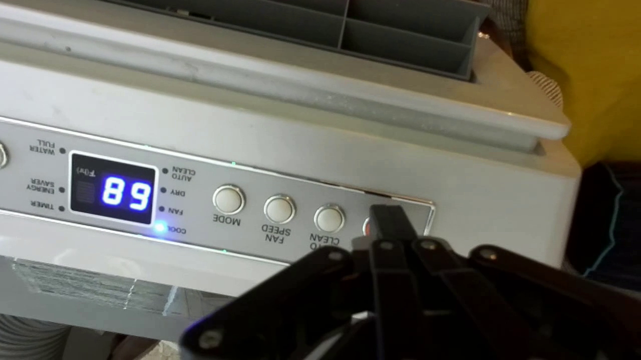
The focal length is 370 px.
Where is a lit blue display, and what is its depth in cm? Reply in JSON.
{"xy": [114, 189], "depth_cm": 18.1}
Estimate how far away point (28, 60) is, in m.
0.169
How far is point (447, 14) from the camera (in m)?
0.225
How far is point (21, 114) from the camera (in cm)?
17.1
